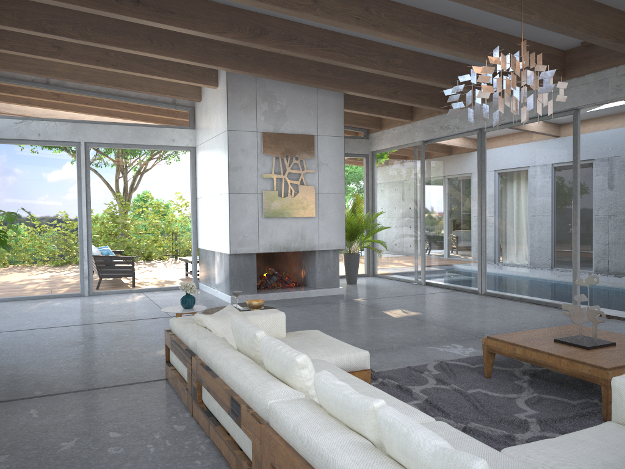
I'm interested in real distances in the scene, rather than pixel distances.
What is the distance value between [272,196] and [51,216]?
153 inches

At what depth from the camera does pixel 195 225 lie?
33.7 ft

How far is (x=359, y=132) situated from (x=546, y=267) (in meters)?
5.34

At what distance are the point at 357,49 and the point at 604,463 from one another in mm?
6089

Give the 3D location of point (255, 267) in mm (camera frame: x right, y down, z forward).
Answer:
(-918, 525, 8709)

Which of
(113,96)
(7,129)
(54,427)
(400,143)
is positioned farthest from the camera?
(400,143)

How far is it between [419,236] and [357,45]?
4322 millimetres

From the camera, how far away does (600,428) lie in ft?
8.49

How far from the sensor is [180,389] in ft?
13.0

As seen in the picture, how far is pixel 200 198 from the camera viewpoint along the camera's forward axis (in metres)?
9.99

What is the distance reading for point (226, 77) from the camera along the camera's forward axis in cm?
832

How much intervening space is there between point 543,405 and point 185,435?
241 centimetres

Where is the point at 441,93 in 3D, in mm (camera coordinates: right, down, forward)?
(2217, -2417, 9297)

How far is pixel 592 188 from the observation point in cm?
1180

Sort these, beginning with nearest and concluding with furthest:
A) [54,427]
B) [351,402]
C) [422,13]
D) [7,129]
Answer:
[351,402] → [54,427] → [422,13] → [7,129]

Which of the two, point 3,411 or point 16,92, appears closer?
point 3,411

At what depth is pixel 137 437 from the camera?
3304 mm

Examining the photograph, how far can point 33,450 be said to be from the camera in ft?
10.3

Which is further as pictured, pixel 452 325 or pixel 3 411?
pixel 452 325

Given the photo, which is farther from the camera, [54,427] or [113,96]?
[113,96]

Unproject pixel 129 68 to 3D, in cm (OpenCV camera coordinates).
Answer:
(-275, -250, 814)

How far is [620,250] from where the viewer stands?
11180 millimetres

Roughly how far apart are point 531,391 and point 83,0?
576 cm
